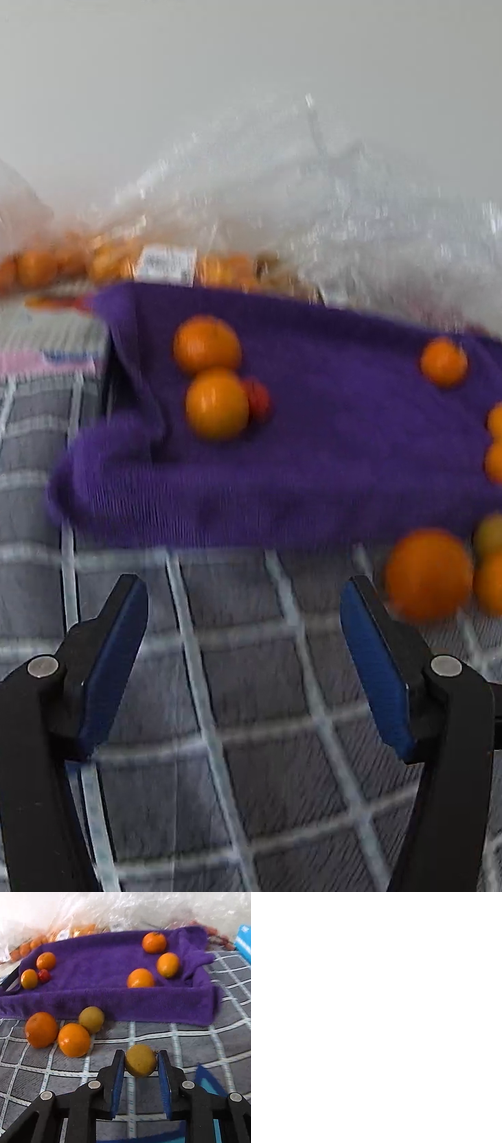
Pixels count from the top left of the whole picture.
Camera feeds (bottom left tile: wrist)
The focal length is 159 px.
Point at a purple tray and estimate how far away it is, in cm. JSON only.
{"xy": [97, 999], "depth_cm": 15.7}
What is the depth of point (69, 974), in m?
0.248
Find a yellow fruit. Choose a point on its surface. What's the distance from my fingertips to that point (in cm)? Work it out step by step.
Where the fingertips would meet: at (142, 1058), depth ≈ 12.9 cm
Yellow fruit: at (140, 1060), depth ≈ 10.8 cm
Forward = object depth - fingertip depth = 10.8 - 12.9 = -2.1 cm
Right of the fingertips ≈ -0.2 cm
Down from the fingertips ≈ -0.4 cm
Total distance = sqrt(forward^2 + right^2 + down^2) = sqrt((-2.1)^2 + (-0.2)^2 + (-0.4)^2) = 2.1 cm
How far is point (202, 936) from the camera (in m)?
0.280
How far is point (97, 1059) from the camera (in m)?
0.140
